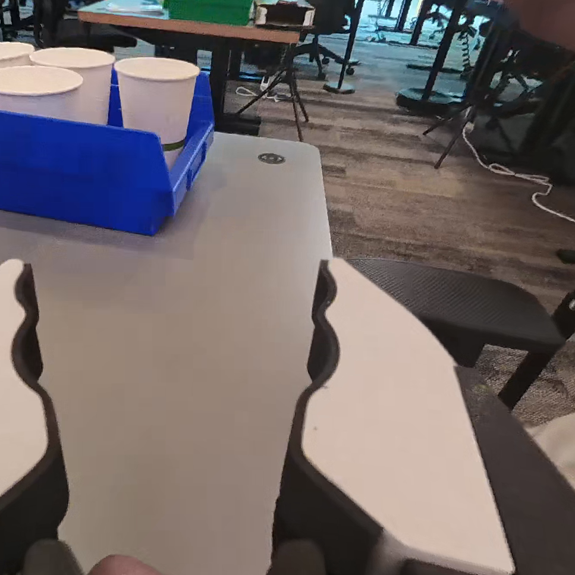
> Report the point-to-point distance between the blue bin at x=36, y=162 and the black chair at x=475, y=304. No need to be exact. Reply in plain English.
They're about 0.4 meters apart.
> Measure how far the spot at x=499, y=182 and the spot at x=181, y=12 are from each other. No need to be exact. Reply in plain English.
~1.9 meters
> For this image, determine the depth of the blue bin at x=36, y=162. No need to be exact. Reply in plain English.
The camera is 0.4 meters from the blue bin at x=36, y=162.
